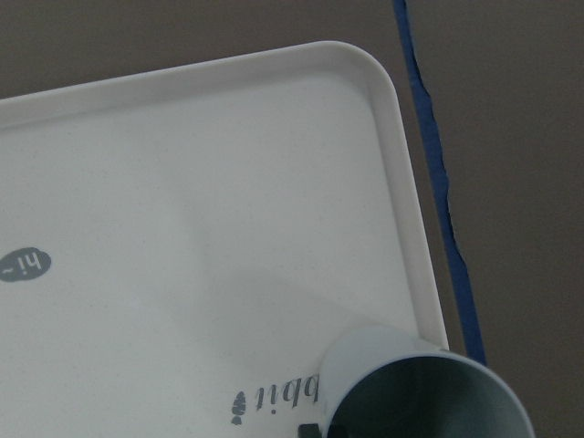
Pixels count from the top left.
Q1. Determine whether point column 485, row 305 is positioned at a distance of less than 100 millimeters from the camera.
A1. no

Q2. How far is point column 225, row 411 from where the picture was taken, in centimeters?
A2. 22.2 centimeters

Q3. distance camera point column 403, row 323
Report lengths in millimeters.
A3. 227 millimeters

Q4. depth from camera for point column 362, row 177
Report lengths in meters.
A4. 0.227 meters

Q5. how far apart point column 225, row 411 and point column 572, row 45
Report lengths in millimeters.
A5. 277 millimeters

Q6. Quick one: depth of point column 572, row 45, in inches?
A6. 9.3 inches

